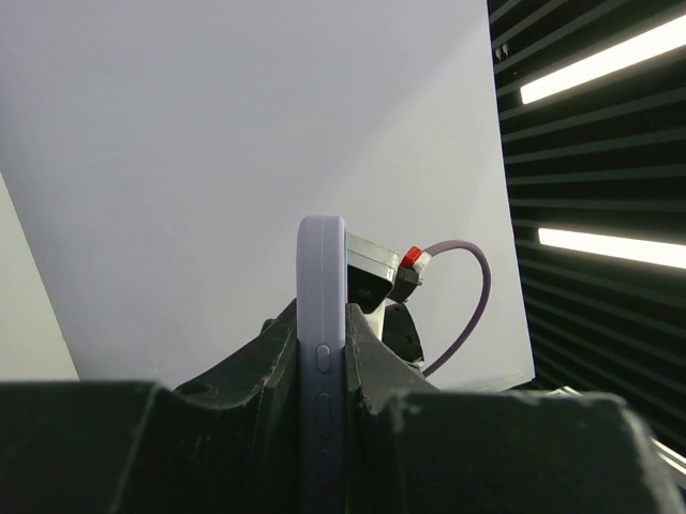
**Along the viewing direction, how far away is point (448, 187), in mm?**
910

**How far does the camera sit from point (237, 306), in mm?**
840

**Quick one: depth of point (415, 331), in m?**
0.342

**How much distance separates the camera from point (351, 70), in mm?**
825

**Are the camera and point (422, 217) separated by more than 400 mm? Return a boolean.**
true

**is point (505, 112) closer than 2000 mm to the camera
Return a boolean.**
false

